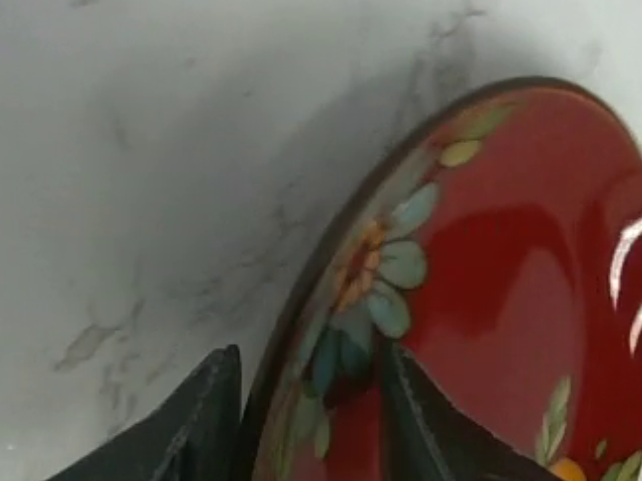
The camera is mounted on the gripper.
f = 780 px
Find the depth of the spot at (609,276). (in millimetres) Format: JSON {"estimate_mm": 205}
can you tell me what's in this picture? a glossy red plate with a painted flower pattern and a dark rim sits on a pale, grey-veined surface, with two black gripper fingers at its edge.
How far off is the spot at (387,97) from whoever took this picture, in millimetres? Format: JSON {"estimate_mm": 163}
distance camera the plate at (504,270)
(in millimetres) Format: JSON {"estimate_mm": 179}
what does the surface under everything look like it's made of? white marble or a marble-look material
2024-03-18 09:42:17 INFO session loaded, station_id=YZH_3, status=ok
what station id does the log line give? the station id is YZH_3.
